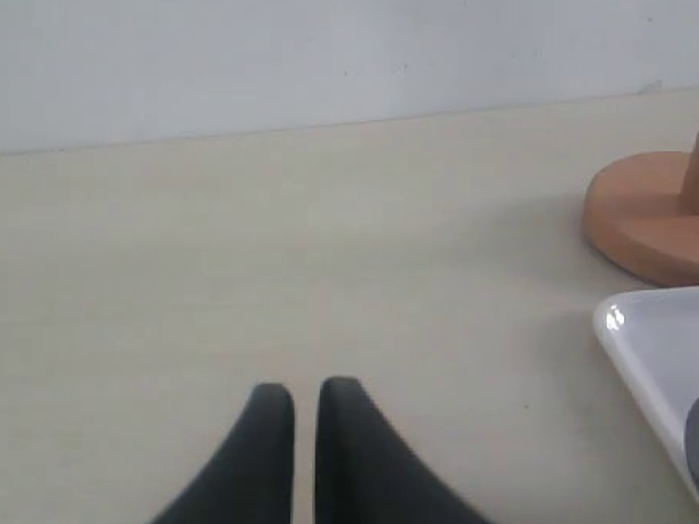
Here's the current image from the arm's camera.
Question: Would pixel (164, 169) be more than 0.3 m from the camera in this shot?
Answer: yes

